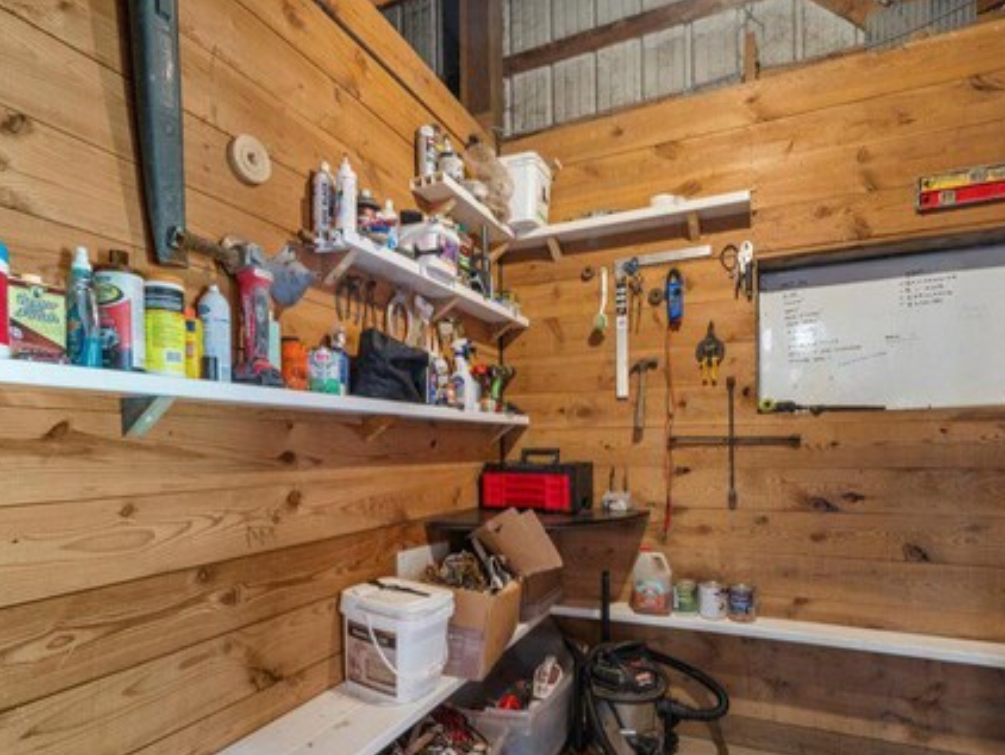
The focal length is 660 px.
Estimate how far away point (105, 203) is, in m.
1.050
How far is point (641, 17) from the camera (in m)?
2.240
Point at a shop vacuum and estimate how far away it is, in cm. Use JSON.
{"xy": [632, 706], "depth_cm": 170.2}
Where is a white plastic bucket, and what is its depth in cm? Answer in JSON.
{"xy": [396, 637], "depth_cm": 136.9}
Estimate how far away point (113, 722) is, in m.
1.059
